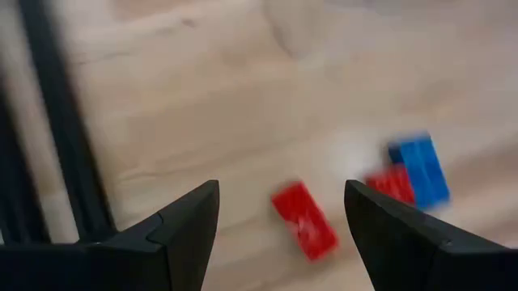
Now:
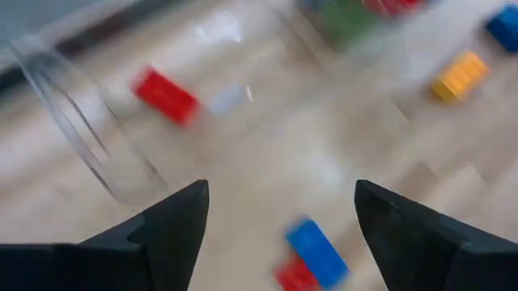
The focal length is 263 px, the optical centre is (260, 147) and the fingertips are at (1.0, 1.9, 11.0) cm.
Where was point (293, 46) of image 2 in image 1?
out of view
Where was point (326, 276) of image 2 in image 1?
[425, 192]
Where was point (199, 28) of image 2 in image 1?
out of view
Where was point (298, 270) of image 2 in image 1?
[395, 180]
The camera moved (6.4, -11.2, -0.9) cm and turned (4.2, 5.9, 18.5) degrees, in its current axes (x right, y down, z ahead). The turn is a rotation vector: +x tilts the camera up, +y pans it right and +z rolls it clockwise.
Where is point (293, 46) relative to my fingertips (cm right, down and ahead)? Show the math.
In image 1: out of view, so can't triangulate
Depth by eye ≈ 31.6 cm
Right of the camera = (x - centre x) · depth / focal length = (293 - 260) · 31.6 / 263 = 4.0 cm
Down from the camera = (y - centre y) · depth / focal length = (46 - 147) · 31.6 / 263 = -12.1 cm
From the fingertips = (right, down, depth) - fingertips = (4.0, -12.1, 31.6) - (1.0, 1.9, 11.0) = (3.0, -14.0, 20.6) cm
Is that point where the fingertips would close? no
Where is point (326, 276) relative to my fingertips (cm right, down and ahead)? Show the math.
In image 1: (425, 192)
Lens distortion: small
Without the rotation = (425, 192) rotated by (-4.2, -5.9, -18.5) degrees = (399, 160)
Disparity in y = 160 - 276 = -116 px
Pixels from centre = 160 - 147 = 13 px
Depth = (focal length · move down - pixels from centre · move ahead) / disparity = (263 · (-11.2) - 13 · (-0.9)) / (-116) = (-2945.6 - (-11.7)) / (-116) = -2933.9 / (-116) = 25.3 cm
Right of the camera = (x - centre x) · depth / focal length = (326 - 260) · 25.3 / 263 = 6.3 cm
Down from the camera = (y - centre y) · depth / focal length = (276 - 147) · 25.3 / 263 = 12.4 cm
From the fingertips = (right, down, depth) - fingertips = (6.3, 12.4, 25.3) - (1.0, 1.9, 11.0) = (5.3, 10.5, 14.3) cm
Is that point where the fingertips would close? no
